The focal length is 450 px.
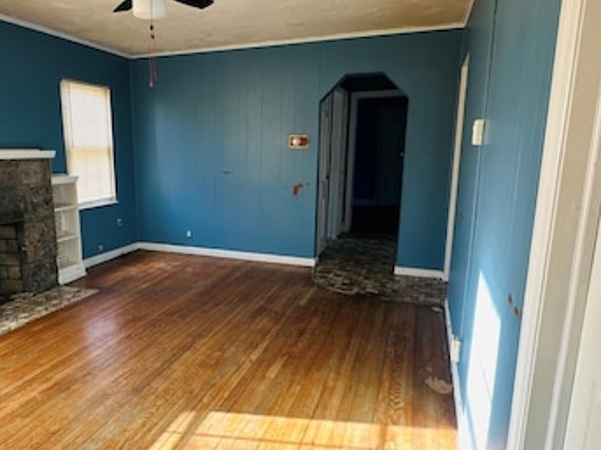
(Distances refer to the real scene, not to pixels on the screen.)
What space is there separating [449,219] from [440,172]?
512 mm

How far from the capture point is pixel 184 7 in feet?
12.5

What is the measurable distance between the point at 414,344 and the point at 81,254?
3638 mm

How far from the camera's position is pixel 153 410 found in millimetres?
2435

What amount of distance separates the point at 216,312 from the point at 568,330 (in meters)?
3.10

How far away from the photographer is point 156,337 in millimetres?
3350

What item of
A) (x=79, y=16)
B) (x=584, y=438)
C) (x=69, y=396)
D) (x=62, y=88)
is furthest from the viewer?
(x=62, y=88)

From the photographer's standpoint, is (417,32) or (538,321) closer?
(538,321)

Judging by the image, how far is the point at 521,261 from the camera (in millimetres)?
1469

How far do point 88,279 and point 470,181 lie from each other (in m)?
3.85

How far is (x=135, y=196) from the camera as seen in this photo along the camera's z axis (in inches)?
238

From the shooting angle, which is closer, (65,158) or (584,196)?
(584,196)

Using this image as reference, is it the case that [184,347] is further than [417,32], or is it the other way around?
[417,32]

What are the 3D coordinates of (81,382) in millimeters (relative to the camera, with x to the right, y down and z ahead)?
(-1384, 995, 2636)

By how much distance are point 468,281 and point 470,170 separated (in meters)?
0.83

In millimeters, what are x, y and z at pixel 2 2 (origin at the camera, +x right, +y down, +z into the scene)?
(-2486, -1859, 3454)

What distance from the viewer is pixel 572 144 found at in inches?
45.4

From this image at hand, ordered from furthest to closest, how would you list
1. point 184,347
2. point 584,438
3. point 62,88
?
point 62,88 → point 184,347 → point 584,438

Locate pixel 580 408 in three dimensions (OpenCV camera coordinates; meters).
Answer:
(0.65, 0.44, 1.19)

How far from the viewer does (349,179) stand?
7.51 m

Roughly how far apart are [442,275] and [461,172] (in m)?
1.54

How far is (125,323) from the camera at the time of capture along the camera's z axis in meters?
3.57

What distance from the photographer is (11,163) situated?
3772 millimetres
